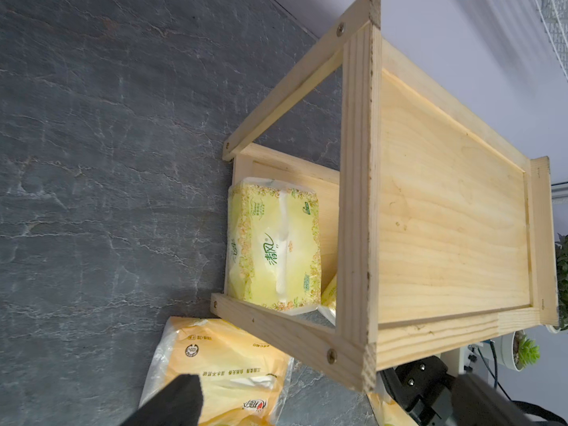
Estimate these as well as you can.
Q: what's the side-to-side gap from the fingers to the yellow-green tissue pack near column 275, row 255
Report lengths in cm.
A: It's 4.7 cm to the left.
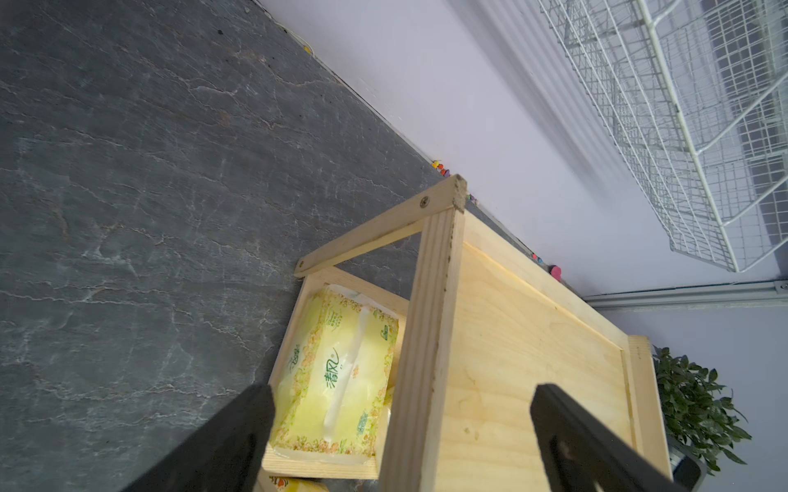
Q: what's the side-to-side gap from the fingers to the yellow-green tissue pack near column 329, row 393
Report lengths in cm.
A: It's 5.9 cm to the left.
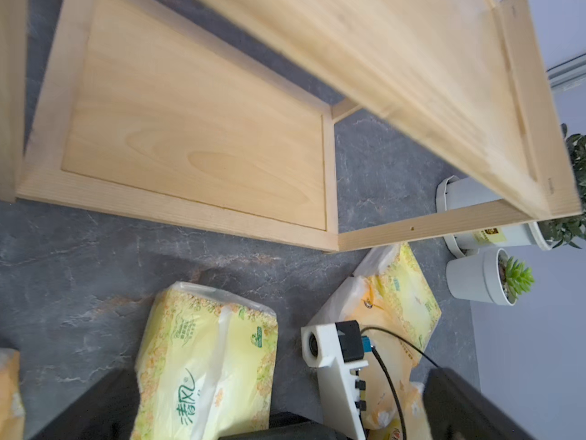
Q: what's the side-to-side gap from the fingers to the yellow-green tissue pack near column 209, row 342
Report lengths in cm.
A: It's 4.6 cm to the left.
